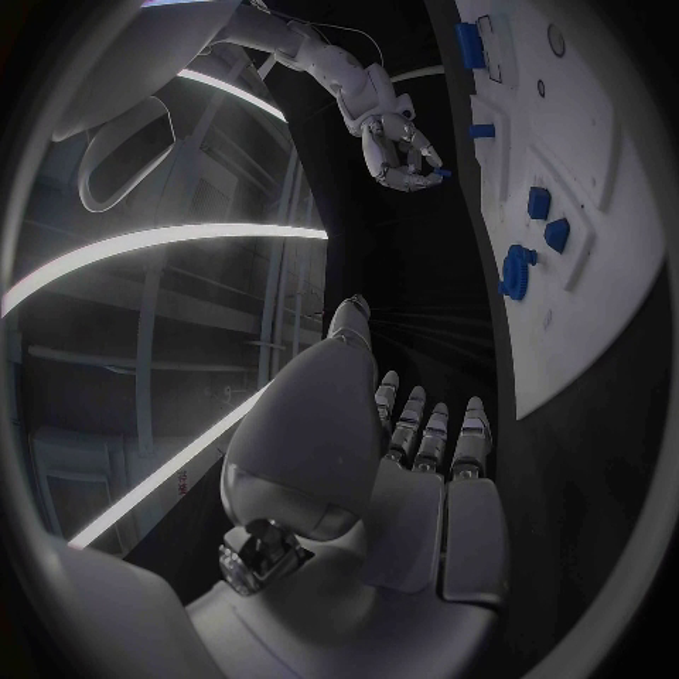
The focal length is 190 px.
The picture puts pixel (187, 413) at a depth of 1.57 metres.
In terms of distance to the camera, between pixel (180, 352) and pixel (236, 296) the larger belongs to pixel (236, 296).
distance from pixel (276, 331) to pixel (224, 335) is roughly 0.61 metres
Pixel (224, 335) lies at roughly 1.90 metres from the camera.
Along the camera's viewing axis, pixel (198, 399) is 1.68 metres out.
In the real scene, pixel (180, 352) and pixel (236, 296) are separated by 0.81 metres, point to point.
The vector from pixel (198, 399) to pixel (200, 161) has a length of 2.09 metres.
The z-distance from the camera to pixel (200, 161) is 1.39 metres.
